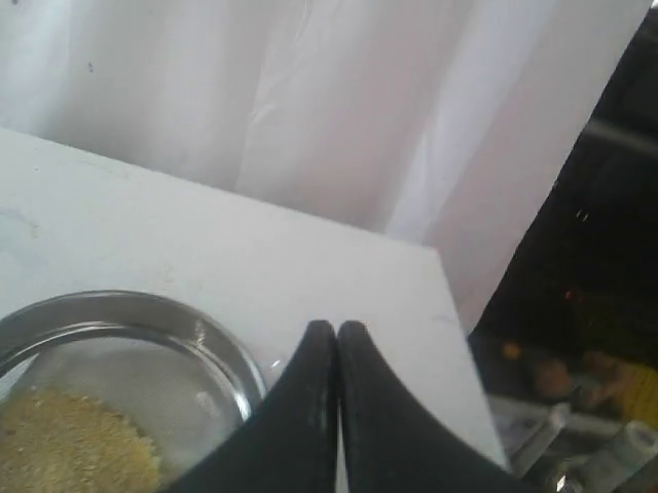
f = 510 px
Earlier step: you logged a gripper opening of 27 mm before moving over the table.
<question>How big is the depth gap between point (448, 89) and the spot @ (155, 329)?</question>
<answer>0.238 meters</answer>
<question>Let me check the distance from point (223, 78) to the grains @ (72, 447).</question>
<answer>0.469 meters</answer>
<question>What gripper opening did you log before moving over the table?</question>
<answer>27 mm.</answer>
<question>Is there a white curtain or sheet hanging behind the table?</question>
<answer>Yes, a white curtain-like sheet hangs behind the table.</answer>
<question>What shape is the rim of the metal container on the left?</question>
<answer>The rim of the metal container is round.</answer>
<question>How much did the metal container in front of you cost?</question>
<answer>I can't tell its price from the photo.</answer>
